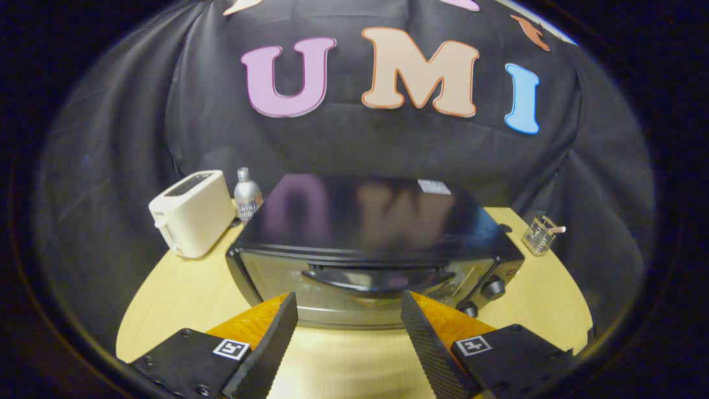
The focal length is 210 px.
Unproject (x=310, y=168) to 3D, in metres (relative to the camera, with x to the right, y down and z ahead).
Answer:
(-0.137, -0.112, 0.651)

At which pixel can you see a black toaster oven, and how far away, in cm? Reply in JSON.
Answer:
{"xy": [373, 245], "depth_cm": 19.3}

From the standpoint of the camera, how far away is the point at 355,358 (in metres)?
0.22

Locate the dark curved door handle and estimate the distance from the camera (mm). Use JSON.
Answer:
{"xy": [379, 280], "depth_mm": 162}

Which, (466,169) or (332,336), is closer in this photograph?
(332,336)

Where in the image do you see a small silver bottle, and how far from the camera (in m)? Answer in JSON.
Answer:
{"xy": [247, 196], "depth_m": 0.430}

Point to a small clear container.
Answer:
(539,235)

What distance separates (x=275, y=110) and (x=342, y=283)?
0.60 metres

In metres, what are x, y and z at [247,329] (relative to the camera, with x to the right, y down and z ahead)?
(-0.055, 0.074, 0.077)

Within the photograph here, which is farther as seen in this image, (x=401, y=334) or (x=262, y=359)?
(x=401, y=334)

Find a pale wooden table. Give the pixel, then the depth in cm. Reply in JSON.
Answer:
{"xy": [192, 296], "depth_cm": 27.7}

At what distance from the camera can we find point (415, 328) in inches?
3.90

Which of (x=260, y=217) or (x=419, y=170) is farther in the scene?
(x=419, y=170)

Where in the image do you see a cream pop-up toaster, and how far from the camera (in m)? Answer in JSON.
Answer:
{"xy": [192, 214], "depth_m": 0.349}

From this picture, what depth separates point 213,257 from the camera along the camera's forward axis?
1.283 feet

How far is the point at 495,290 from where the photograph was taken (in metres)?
0.19

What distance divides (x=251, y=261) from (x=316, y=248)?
6.5cm

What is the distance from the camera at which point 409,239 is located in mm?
203

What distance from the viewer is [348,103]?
0.54 metres

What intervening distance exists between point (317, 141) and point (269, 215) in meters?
0.43

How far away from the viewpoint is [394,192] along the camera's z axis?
0.31 meters

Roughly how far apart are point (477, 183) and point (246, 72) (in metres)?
0.87

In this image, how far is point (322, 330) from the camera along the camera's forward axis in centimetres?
26.5
